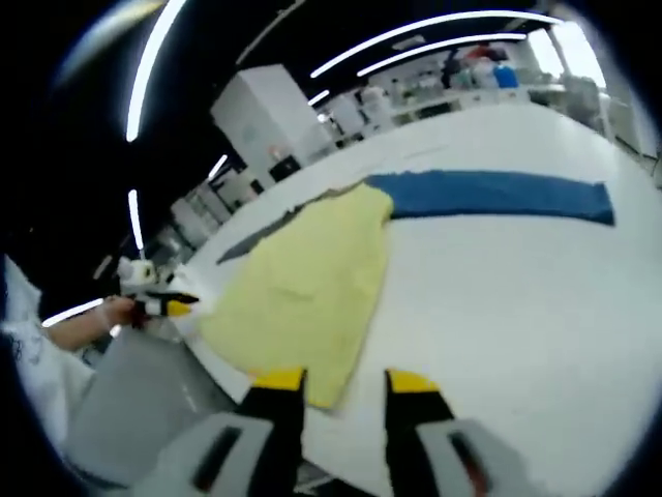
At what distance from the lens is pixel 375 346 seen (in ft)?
0.516

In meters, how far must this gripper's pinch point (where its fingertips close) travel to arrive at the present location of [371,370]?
0.027

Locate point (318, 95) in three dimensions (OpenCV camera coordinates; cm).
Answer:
(-63.9, -483.5, 468.0)

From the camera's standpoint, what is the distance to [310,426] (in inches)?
5.04

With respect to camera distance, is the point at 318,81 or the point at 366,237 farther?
the point at 318,81

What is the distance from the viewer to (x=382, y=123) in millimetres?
2000

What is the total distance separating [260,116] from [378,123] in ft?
5.349

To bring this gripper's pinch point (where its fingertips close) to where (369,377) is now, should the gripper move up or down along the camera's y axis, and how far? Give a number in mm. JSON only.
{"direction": "down", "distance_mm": 23}

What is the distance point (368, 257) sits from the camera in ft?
0.799

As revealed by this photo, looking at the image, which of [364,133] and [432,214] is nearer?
[432,214]

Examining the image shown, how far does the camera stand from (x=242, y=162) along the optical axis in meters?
3.018

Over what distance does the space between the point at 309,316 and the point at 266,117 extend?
10.203ft

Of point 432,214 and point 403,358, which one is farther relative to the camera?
point 432,214

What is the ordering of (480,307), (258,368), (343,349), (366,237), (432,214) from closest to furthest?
(480,307) < (343,349) < (258,368) < (432,214) < (366,237)

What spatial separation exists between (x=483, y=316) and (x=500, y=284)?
0.104 ft

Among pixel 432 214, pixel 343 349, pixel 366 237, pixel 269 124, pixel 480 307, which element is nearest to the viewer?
pixel 480 307

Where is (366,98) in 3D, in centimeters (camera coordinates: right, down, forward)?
(53.3, -347.4, 345.9)

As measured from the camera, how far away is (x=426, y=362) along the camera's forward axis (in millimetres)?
127

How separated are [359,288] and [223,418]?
0.174m

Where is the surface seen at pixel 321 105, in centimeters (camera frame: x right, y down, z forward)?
(-55.3, -458.0, 485.2)

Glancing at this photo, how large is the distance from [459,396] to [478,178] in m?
0.282

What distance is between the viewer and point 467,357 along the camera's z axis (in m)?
0.113

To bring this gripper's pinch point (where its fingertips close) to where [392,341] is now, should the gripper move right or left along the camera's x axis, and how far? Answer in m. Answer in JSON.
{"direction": "right", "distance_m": 0.028}

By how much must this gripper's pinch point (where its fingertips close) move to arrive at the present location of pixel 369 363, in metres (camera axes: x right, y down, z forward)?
(0.010, 0.016, 0.021)

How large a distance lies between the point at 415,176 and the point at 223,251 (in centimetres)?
71.6

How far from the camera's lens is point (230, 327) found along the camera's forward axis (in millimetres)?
294

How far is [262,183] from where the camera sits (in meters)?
3.226
